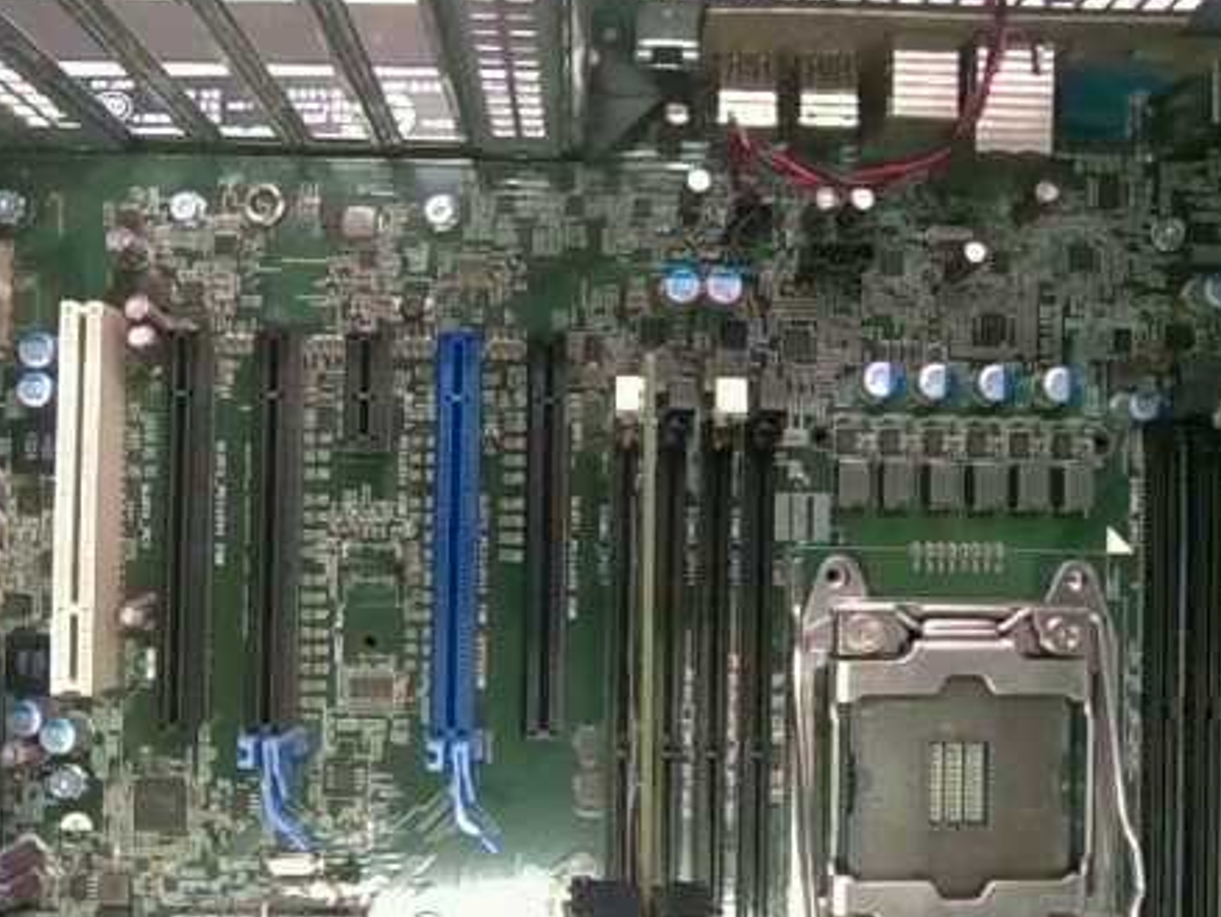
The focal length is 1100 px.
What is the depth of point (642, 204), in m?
0.255
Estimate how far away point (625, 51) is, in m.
0.237
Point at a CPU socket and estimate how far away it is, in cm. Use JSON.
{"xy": [957, 790], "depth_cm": 25.2}
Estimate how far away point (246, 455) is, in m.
0.252
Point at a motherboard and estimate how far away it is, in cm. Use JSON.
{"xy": [472, 539], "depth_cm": 25.1}
